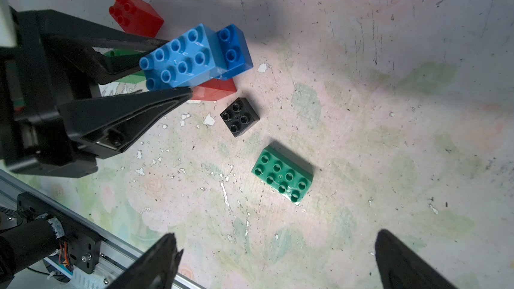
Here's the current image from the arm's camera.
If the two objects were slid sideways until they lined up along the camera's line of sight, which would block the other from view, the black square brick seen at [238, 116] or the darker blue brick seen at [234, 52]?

the darker blue brick

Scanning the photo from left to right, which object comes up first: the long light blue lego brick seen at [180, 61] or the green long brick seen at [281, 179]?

the long light blue lego brick

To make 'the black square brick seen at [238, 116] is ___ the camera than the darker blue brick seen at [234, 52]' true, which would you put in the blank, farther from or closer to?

farther from

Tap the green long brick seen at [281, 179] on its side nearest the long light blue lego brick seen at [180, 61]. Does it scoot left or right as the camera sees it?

right

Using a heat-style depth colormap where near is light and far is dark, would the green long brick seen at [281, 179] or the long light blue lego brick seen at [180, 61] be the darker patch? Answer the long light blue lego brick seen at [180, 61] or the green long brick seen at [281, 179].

the green long brick

